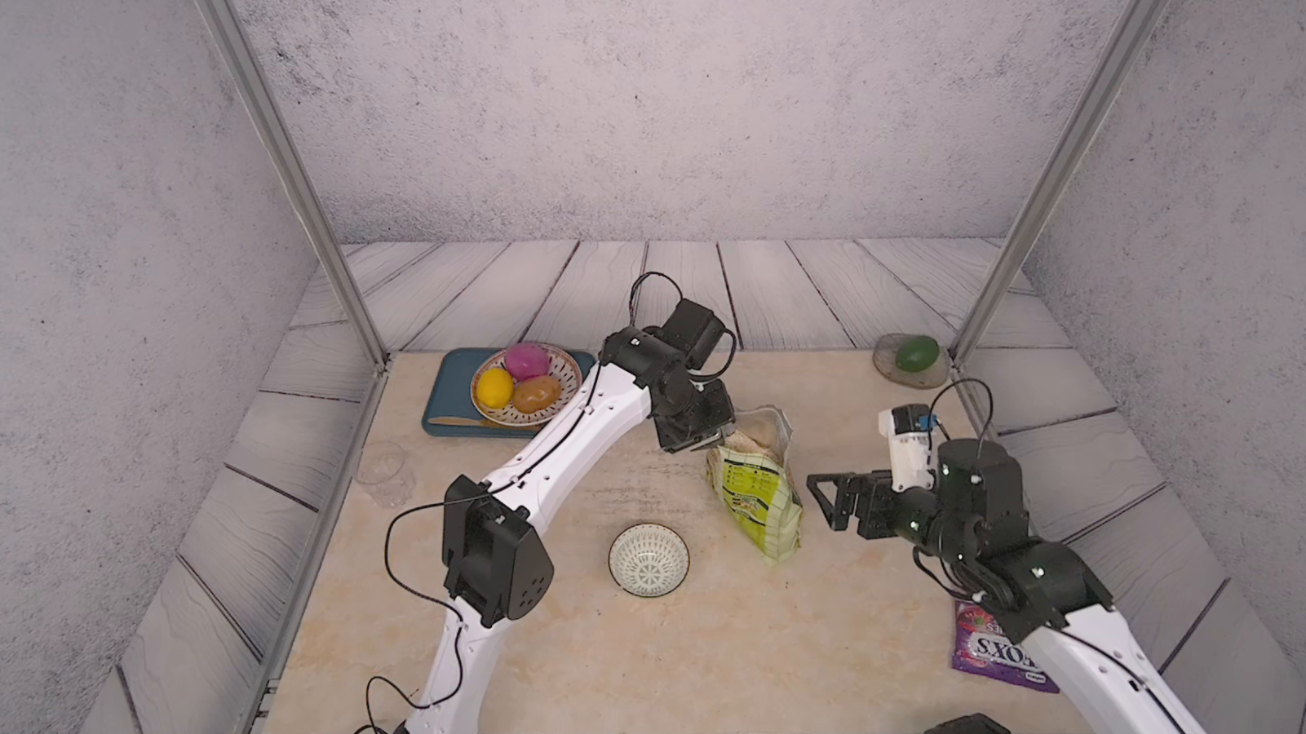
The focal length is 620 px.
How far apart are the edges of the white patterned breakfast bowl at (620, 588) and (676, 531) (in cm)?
11.8
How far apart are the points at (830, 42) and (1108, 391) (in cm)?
63.7
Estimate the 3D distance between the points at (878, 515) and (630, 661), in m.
0.409
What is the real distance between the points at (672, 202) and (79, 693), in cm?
96.1
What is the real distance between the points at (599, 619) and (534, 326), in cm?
59.2
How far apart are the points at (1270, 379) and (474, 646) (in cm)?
87.3
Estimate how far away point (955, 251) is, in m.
1.099
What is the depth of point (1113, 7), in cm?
81.0
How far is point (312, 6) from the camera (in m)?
0.804
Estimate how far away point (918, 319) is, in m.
1.215
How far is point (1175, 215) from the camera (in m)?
0.777
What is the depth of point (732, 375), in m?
1.216
